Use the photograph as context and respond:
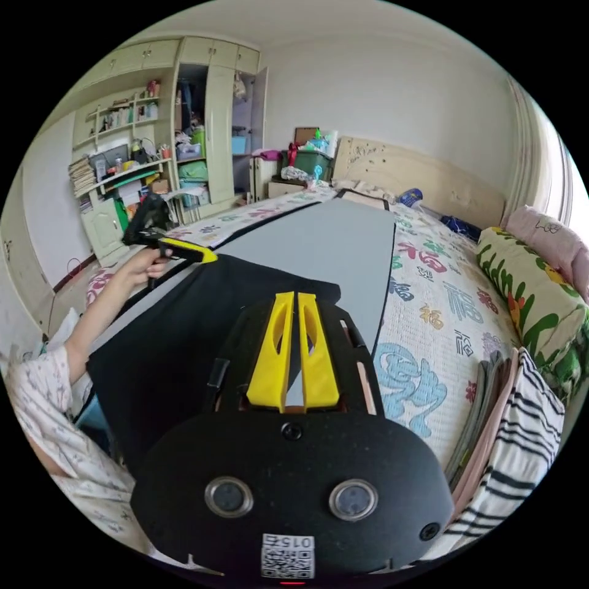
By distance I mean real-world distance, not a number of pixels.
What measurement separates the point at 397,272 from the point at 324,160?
2.823 m

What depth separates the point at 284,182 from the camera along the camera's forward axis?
234.4 centimetres

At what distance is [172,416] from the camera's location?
217mm

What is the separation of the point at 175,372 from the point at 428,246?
1402 millimetres

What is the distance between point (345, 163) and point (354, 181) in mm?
545

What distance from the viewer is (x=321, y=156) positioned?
7.272 ft

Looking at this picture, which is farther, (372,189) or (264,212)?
(372,189)

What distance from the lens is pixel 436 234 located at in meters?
1.208

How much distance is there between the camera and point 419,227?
4.099ft

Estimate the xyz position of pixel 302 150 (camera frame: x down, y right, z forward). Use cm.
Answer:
(-240.3, 17.0, 217.2)

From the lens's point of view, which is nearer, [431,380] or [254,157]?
[431,380]

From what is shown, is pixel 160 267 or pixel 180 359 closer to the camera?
pixel 180 359

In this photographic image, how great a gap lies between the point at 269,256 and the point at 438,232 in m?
1.758

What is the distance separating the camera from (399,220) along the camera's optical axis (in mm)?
1309

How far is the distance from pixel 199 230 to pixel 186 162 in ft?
9.670

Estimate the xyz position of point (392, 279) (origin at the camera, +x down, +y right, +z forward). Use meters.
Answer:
(-0.077, 0.376, 0.580)

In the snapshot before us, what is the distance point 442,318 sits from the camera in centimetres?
45.2

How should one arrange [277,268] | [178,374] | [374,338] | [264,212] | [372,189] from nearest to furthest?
[178,374]
[374,338]
[277,268]
[264,212]
[372,189]

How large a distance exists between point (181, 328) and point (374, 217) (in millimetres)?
1458

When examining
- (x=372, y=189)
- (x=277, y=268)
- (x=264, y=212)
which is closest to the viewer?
(x=277, y=268)

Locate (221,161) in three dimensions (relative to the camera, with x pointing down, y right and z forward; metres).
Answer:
(-2.788, -1.415, 2.637)

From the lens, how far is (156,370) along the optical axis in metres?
0.269

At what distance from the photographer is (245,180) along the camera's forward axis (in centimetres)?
355.9
